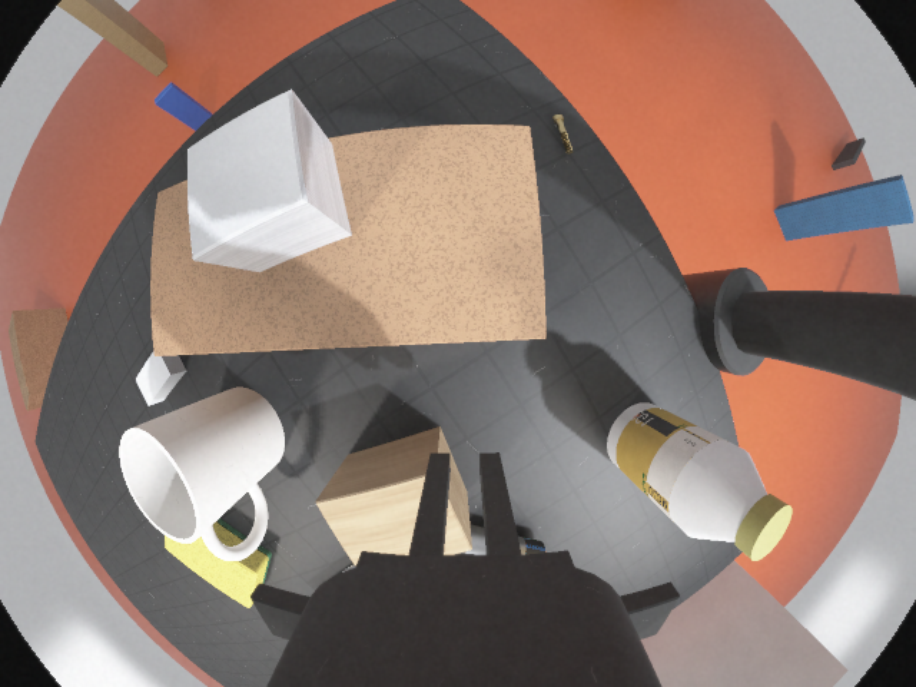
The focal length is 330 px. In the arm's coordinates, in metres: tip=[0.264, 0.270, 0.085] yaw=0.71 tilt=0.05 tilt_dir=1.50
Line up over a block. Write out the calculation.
Block: at (391, 497)
Spot straight below the gripper: (460, 412)
Offset right in the picture ≈ -0.036 m
Offset up in the picture ≈ -0.025 m
Picture right, in the arm's axes = (cos(yaw), sin(yaw)) = (cos(0.71), sin(0.71)) = (0.758, 0.652)
Picture up, in the arm's axes = (-sin(yaw), cos(yaw)) = (-0.652, 0.758)
Move = offset right · picture right + offset up · picture up = -0.036 · (0.758, 0.652) + (-0.025) · (-0.652, 0.758) = (-0.011, -0.042) m
Target = tip + move = (0.264, 0.270) + (-0.011, -0.042) = (0.253, 0.228) m
Distance to move = √((-0.011)² + (-0.042)²) = 0.043 m
Lined up to begin with (within 0.02 m)? 0.043 ≥ 0.02, so no
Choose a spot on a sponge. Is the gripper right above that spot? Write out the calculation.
Sponge: at (222, 571)
Spot straight below the gripper: (460, 412)
Offset right in the picture ≈ -0.218 m
Offset up in the picture ≈ -0.157 m
Picture right, in the arm's axes = (cos(yaw), sin(yaw)) = (cos(0.71), sin(0.71)) = (0.758, 0.652)
Picture up, in the arm's axes = (-sin(yaw), cos(yaw)) = (-0.652, 0.758)
Move = offset right · picture right + offset up · picture up = -0.218 · (0.758, 0.652) + (-0.157) · (-0.652, 0.758) = (-0.063, -0.261) m
Target = tip + move = (0.264, 0.270) + (-0.063, -0.261) = (0.201, 0.009) m
Distance to move = √((-0.063)² + (-0.261)²) = 0.268 m
Lined up (within 0.02 m)? 0.268 ≥ 0.02, so no
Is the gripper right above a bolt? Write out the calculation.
Bolt: at (563, 132)
Spot straight below the gripper: (460, 412)
Offset right in the picture ≈ 0.075 m
Offset up in the picture ≈ 0.196 m
Picture right, in the arm's axes = (cos(yaw), sin(yaw)) = (cos(0.71), sin(0.71)) = (0.758, 0.652)
Picture up, in the arm's axes = (-sin(yaw), cos(yaw)) = (-0.652, 0.758)
Move = offset right · picture right + offset up · picture up = 0.075 · (0.758, 0.652) + 0.196 · (-0.652, 0.758) = (-0.071, 0.197) m
Target = tip + move = (0.264, 0.270) + (-0.071, 0.197) = (0.193, 0.467) m
Distance to move = √((-0.071)² + 0.197²) = 0.209 m
Lined up (within 0.02 m)? 0.209 ≥ 0.02, so no
